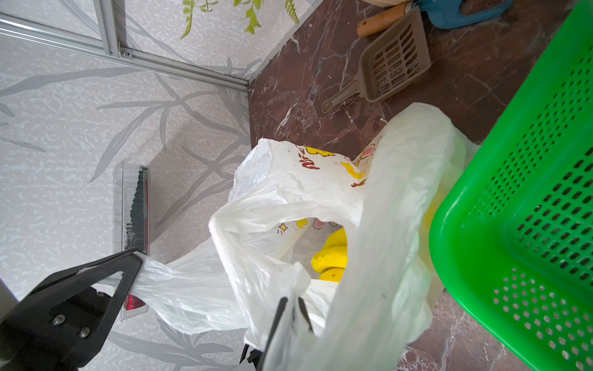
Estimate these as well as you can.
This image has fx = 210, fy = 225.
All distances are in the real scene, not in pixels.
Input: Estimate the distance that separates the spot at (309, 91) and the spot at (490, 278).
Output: 17.3 inches.
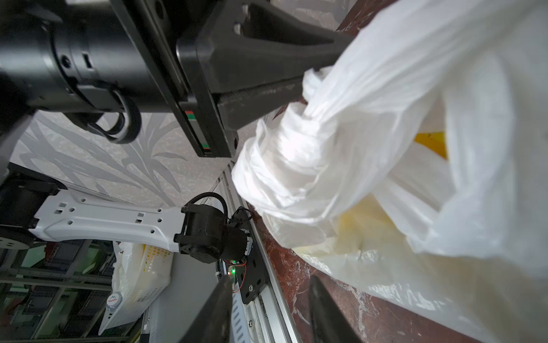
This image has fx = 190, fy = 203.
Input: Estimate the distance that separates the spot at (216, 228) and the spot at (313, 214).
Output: 12.0 inches.
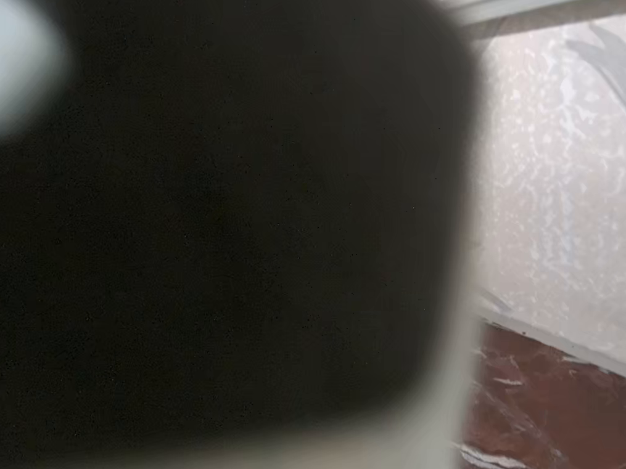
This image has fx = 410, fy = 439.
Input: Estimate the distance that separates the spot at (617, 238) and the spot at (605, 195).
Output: 1.9 inches.
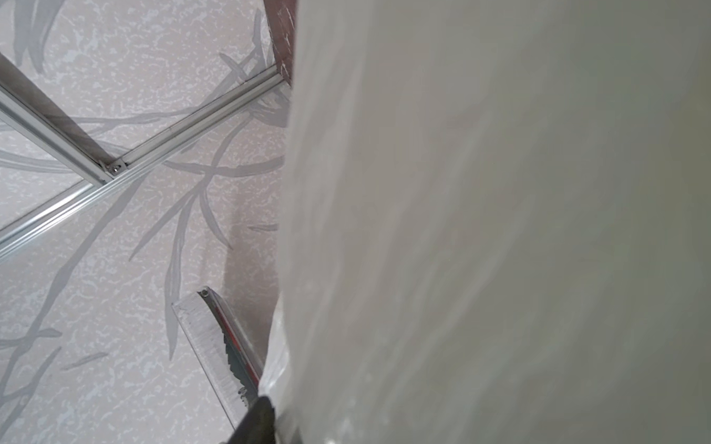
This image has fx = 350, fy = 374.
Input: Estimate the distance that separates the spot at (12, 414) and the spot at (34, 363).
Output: 2.8 inches.
